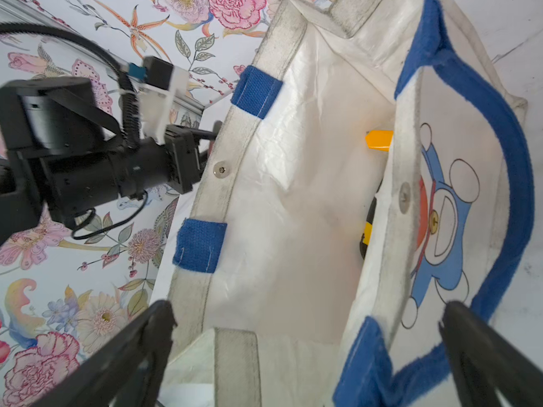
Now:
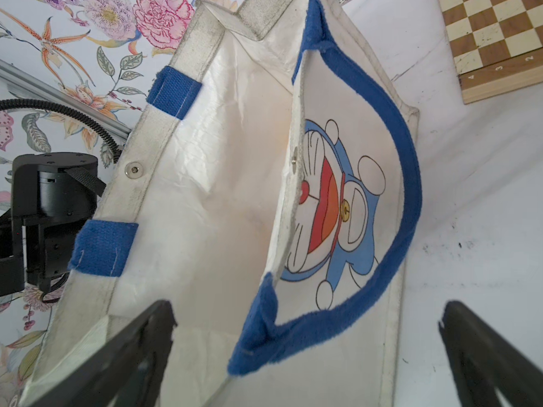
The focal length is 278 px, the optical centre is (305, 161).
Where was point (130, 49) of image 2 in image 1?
[203, 31]
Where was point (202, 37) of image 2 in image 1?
[285, 33]
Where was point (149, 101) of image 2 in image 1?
[233, 101]
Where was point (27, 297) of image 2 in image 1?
[130, 250]
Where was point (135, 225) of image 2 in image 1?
[224, 224]
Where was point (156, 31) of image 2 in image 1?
[227, 12]
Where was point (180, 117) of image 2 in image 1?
[261, 116]
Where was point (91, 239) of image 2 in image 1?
[189, 237]
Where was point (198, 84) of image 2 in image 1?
[279, 83]
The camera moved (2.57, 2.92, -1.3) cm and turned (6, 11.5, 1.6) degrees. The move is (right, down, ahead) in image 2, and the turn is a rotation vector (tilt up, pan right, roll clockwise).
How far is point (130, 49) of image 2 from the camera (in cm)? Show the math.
Same point in image 1: (203, 31)
Lens distortion: small, but non-square pixels can throw off triangulation
Estimated depth ≈ 68.2 cm
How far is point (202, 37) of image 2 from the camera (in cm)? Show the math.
Same point in image 1: (285, 33)
Lens distortion: small, but non-square pixels can throw off triangulation
Estimated depth ≈ 25.5 cm
